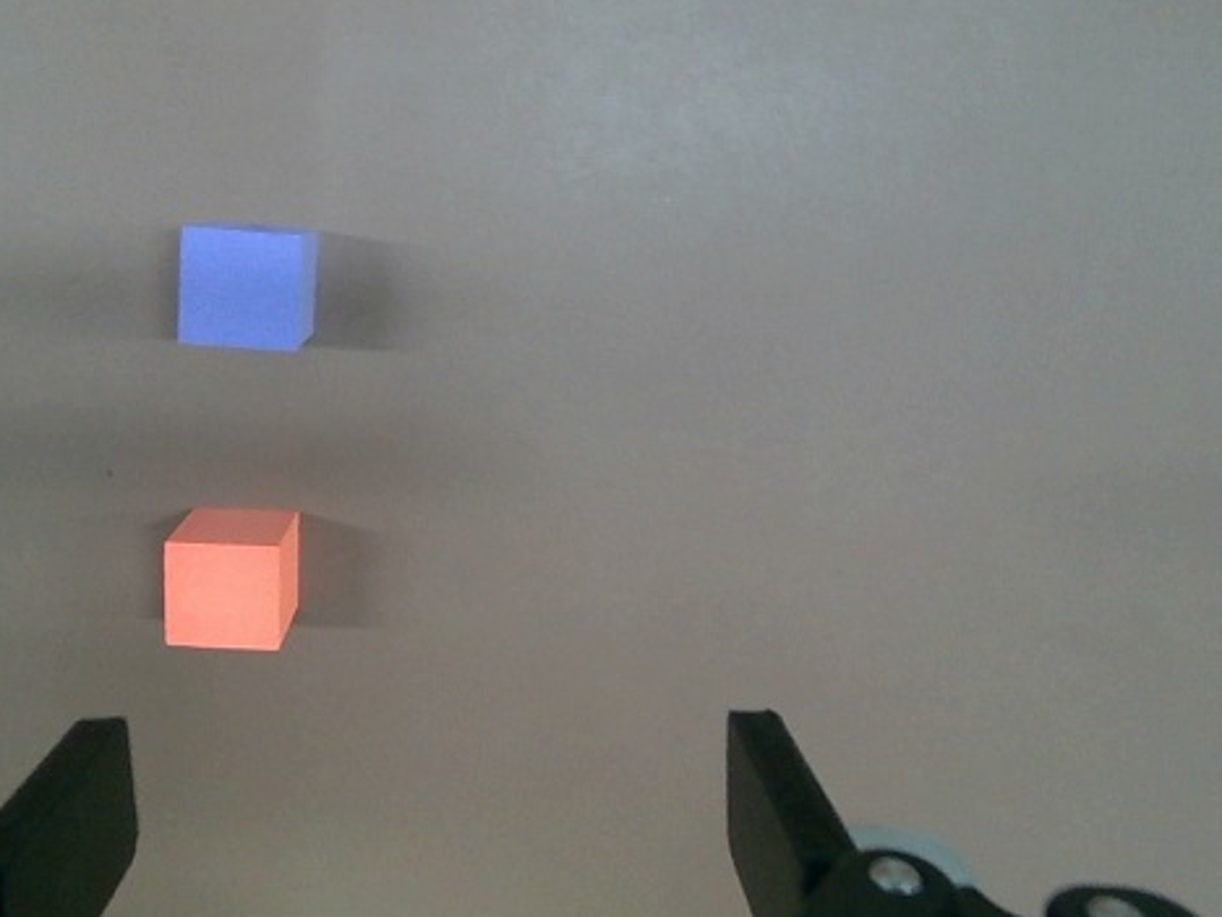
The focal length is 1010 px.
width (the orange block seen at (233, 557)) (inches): 2.7
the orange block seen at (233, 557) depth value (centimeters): 53.9
